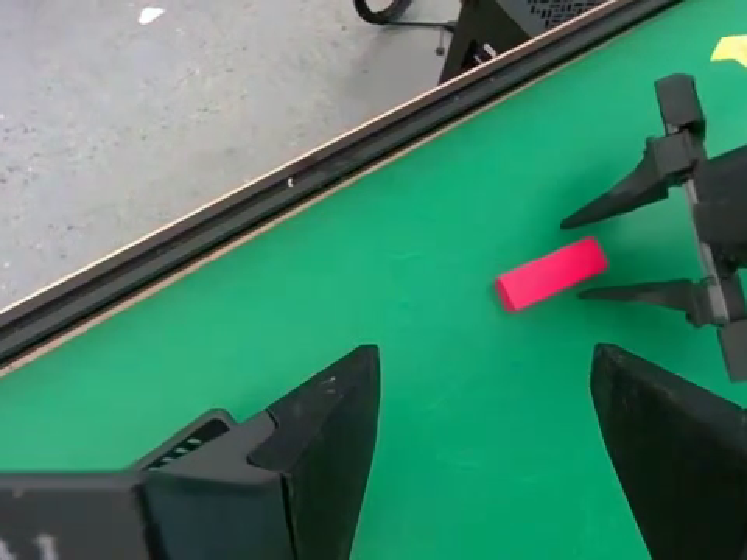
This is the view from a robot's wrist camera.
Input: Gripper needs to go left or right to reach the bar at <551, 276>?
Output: Right!
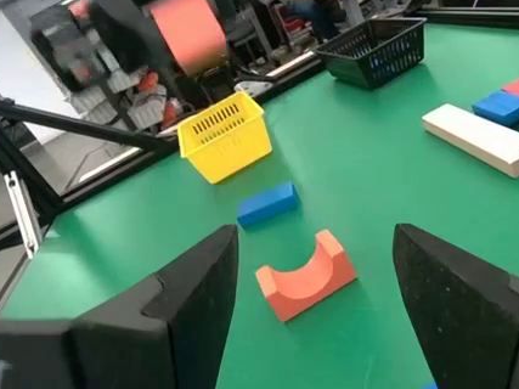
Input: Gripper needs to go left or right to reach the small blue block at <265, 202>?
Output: Left!
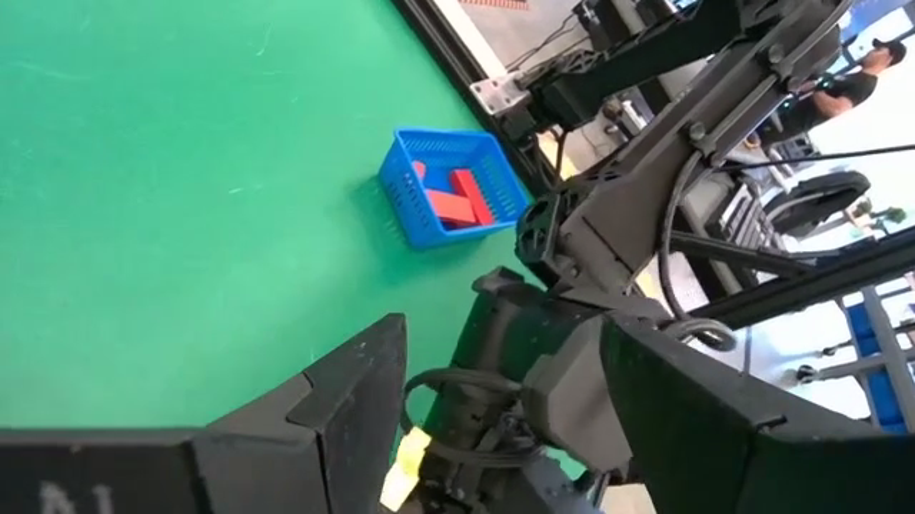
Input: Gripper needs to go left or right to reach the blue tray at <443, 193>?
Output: Left!
